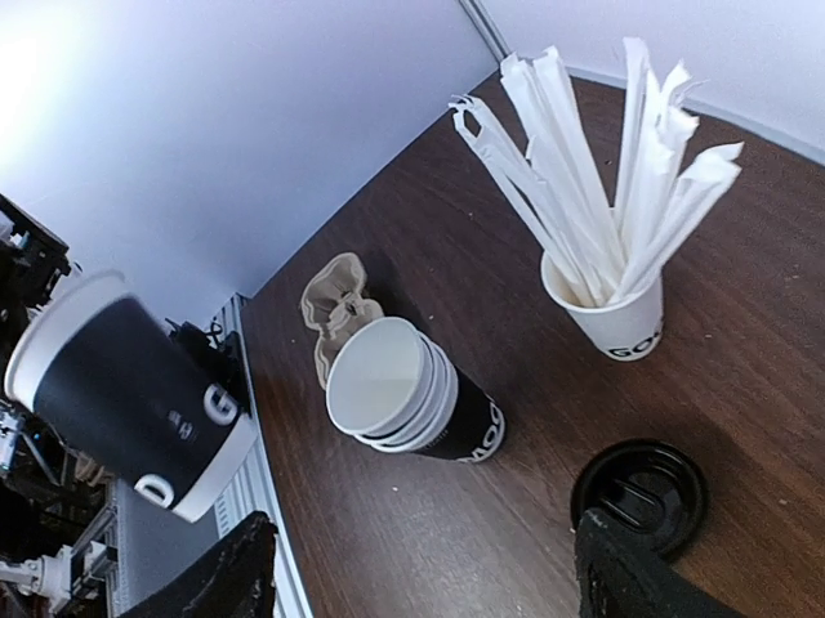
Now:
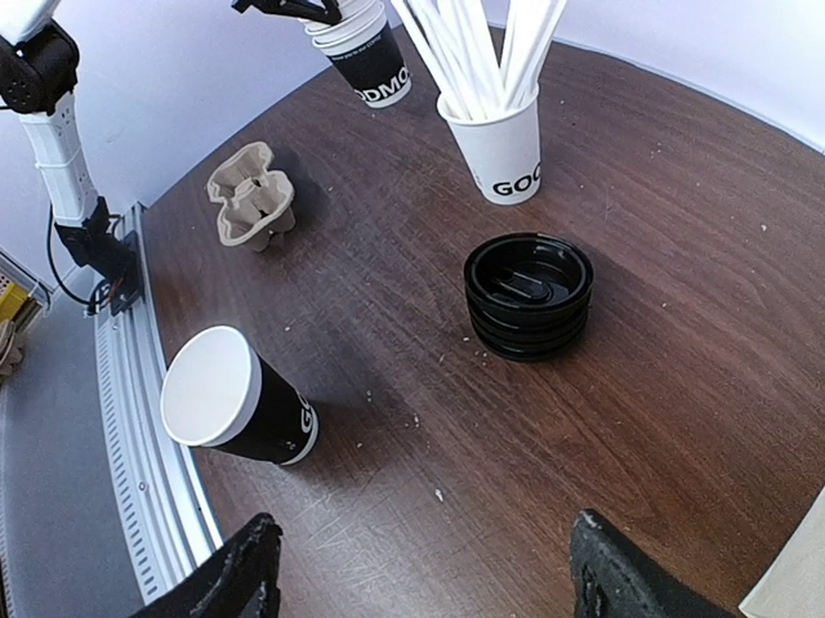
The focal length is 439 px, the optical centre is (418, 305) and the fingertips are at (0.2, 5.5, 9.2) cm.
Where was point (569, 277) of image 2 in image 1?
[682, 486]
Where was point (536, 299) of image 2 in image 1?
[646, 527]
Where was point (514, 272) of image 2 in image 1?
[626, 486]
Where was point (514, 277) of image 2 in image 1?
[626, 494]
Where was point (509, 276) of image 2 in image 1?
[620, 493]
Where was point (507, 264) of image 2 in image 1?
[619, 473]
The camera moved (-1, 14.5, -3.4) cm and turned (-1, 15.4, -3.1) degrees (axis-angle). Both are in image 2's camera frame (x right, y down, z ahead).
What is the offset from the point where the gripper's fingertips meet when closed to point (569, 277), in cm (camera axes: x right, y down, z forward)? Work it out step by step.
In image 1: (682, 486)
Lens distortion: too large to triangulate
Estimated depth ~ 31.2 cm
Right of the camera ~ 11.1 cm
Down from the camera ~ -2.1 cm
Offset = (right, down, depth) - fingertips = (11.1, -2.1, 31.2) - (0.2, 5.5, 9.2) = (10.9, -7.6, 22.0) cm
If I closed now, would that point be between the fingertips? no
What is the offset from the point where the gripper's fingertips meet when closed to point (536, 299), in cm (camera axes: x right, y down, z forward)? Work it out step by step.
In image 1: (646, 527)
Lens distortion: too large to triangulate
Estimated depth ~ 29.2 cm
Right of the camera ~ 8.1 cm
Down from the camera ~ -0.4 cm
Offset = (right, down, depth) - fingertips = (8.1, -0.4, 29.2) - (0.2, 5.5, 9.2) = (7.9, -5.9, 20.0) cm
If I closed now, would that point be between the fingertips? no
